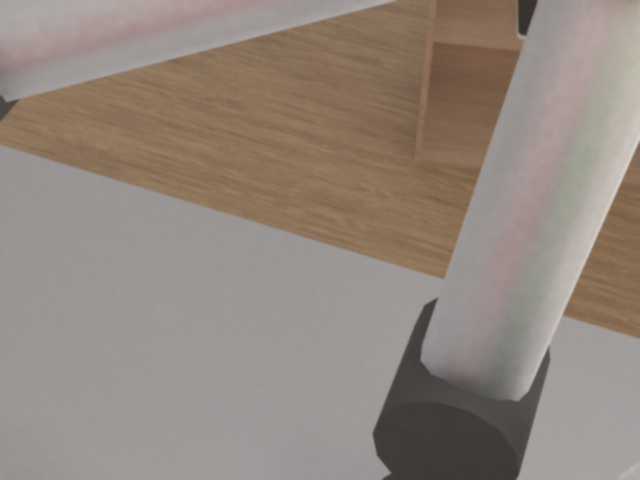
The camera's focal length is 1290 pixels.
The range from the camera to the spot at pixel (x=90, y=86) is 2.5 m.
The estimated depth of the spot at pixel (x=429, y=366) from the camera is 0.7 m.
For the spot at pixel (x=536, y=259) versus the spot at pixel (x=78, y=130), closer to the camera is the spot at pixel (x=536, y=259).
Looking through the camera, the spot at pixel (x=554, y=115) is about 0.6 m away.
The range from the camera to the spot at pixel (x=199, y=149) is 2.3 m.
